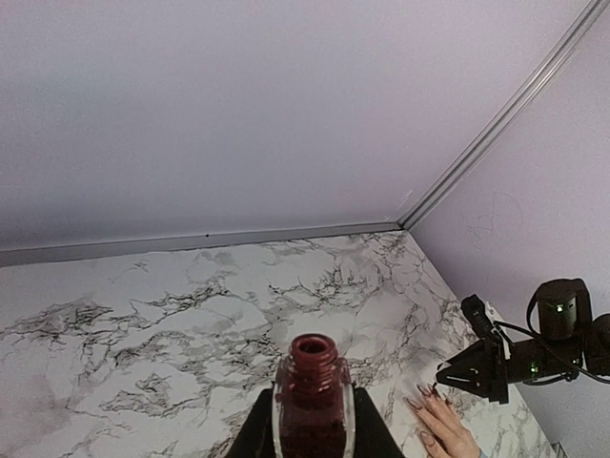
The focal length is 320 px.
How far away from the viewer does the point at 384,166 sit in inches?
21.98

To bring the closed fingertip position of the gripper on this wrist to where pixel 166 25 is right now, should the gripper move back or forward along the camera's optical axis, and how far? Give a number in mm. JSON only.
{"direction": "forward", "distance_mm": 107}

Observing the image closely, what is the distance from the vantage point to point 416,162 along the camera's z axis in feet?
2.000

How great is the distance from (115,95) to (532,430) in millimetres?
897

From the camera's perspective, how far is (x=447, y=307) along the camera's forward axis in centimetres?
63.3

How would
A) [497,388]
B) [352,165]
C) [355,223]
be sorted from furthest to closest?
[355,223], [352,165], [497,388]

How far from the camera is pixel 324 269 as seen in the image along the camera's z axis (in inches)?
19.76

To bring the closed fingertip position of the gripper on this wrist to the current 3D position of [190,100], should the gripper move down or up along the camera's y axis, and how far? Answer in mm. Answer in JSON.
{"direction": "up", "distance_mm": 179}

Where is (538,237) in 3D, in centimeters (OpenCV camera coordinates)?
(50.6, 0.5, 59.6)

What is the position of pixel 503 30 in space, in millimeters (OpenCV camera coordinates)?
(314, -334, 387)

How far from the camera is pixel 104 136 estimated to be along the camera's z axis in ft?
0.804

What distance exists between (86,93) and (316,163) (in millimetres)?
319

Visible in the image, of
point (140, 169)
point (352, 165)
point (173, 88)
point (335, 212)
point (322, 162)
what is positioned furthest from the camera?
point (335, 212)

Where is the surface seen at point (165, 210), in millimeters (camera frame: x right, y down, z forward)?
(-177, -30, 363)

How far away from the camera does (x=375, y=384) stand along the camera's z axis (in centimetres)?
39.5

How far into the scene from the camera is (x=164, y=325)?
0.300m

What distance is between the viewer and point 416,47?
35.1 centimetres

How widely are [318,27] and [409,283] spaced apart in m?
0.490

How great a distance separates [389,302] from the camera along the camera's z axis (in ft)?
1.750

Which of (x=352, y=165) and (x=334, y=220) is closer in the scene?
(x=352, y=165)

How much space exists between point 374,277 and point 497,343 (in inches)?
9.92

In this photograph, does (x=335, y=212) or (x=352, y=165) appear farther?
(x=335, y=212)

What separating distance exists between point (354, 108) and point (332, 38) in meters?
0.119

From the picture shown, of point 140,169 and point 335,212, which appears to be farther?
point 335,212

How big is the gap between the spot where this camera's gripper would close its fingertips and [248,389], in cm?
24.4

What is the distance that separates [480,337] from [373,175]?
330 millimetres

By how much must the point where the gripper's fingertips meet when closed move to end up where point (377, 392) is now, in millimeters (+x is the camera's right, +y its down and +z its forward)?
(88, 156, 295)
